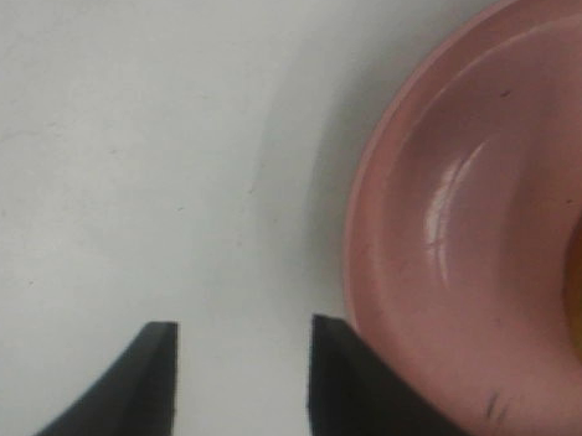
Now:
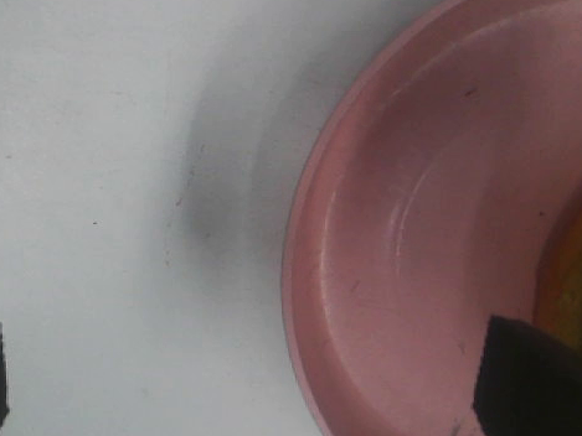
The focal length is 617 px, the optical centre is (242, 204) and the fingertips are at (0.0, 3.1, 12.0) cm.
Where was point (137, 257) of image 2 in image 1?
[215, 238]
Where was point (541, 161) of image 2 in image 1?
[569, 154]
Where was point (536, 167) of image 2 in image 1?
[565, 160]
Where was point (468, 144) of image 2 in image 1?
[503, 140]
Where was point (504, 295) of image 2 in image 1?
[536, 274]
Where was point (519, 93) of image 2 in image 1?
[548, 94]
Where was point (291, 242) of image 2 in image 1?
[349, 221]
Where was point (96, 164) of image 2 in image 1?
[184, 157]
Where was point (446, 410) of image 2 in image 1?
[484, 379]
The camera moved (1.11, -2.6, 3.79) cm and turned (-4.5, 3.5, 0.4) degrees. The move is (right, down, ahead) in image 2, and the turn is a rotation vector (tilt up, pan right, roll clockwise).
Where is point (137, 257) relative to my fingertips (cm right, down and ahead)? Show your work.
In image 1: (215, 238)
Lens distortion: small
Corrected for the turn = (215, 238) rotated by (4.5, -3.5, -0.4) degrees = (177, 190)
Disparity in y = 190 - 257 = -67 px
Pixels from centre = 190 - 204 = -14 px
Depth = (focal length * move down - pixels from centre * move ahead) / disparity = (617 * (-2.6) - (-14) * 3.79) / (-67) = (-1604.2 - (-53.06)) / (-67) = -1551.14 / (-67) = 23.2 cm
Right of the camera = (x - centre x) * depth / focal length = (137 - 242) * 23.2 / 617 = -3.9 cm
Down from the camera = (y - centre y) * depth / focal length = (257 - 204) * 23.2 / 617 = 2.0 cm
Offset = (right, down, depth) - fingertips = (-3.9, 2.0, 23.2) - (0.0, 3.1, 12.0) = (-3.9, -1.1, 11.2) cm
Is that point where the fingertips would close? no
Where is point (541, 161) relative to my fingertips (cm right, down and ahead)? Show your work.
In image 1: (569, 154)
Lens distortion: small
Corrected for the turn = (569, 154) rotated by (4.5, -3.5, -0.4) degrees = (524, 105)
Disparity in y = 105 - 161 = -56 px
Pixels from centre = 105 - 204 = -99 px
Depth = (focal length * move down - pixels from centre * move ahead) / disparity = (617 * (-2.6) - (-99) * 3.79) / (-56) = (-1604.2 - (-375.21)) / (-56) = -1228.99 / (-56) = 21.9 cm
Right of the camera: about 10.4 cm
Down from the camera: about -1.5 cm
Offset = (right, down, depth) - fingertips = (10.4, -1.5, 21.9) - (0.0, 3.1, 12.0) = (10.4, -4.6, 9.9) cm
Is that point where the fingertips would close? no
